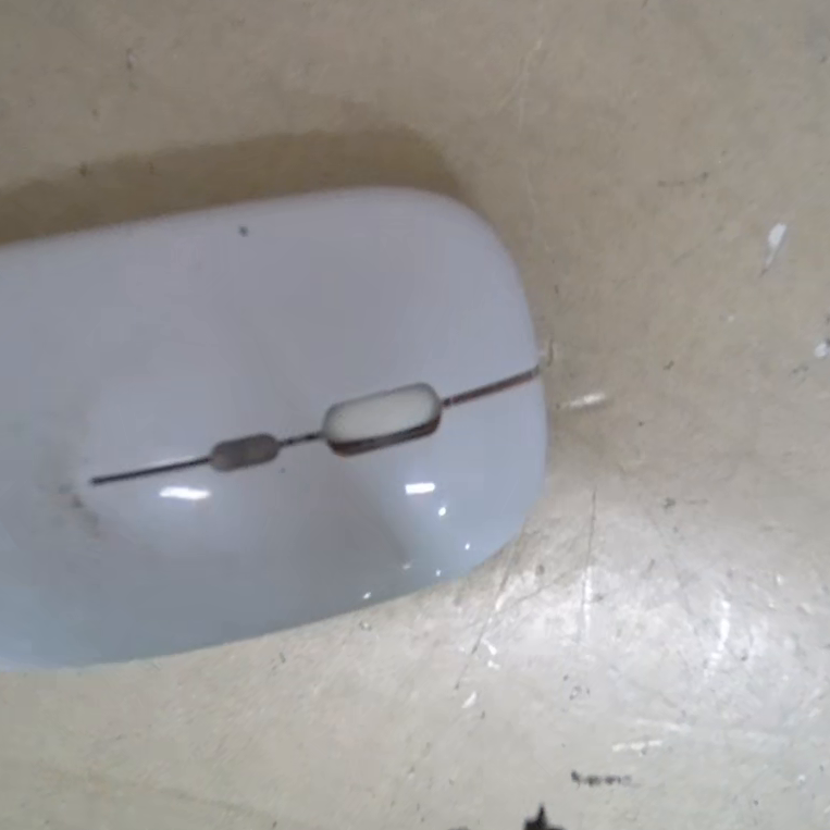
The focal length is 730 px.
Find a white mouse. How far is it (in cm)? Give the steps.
Position in the image: (152, 437)
Edges: (118, 226), (192, 648)
Size in the image = sqrt((192 - 118)**2 + (648 - 226)**2) = 428 px
Physical size ~ 5.6 cm
Depth = focal length * physical size / size in the image = 730 * 5.6 / 428 = 9.6 cm
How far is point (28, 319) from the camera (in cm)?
8.8
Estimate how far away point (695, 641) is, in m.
0.140
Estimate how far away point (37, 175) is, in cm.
10.5
